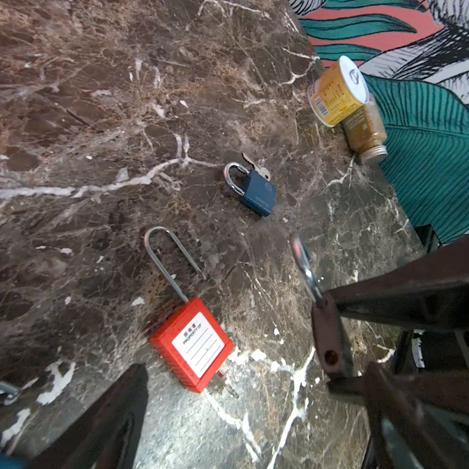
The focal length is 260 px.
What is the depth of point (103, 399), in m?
0.075
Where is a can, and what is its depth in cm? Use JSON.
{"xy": [337, 93], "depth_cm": 39.0}
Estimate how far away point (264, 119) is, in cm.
33.6
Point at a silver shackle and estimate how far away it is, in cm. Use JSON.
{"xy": [147, 243], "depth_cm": 19.0}
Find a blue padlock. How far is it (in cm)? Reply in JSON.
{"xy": [256, 192], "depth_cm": 26.8}
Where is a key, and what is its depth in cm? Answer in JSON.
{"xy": [258, 168], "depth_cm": 30.1}
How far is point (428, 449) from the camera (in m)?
0.061
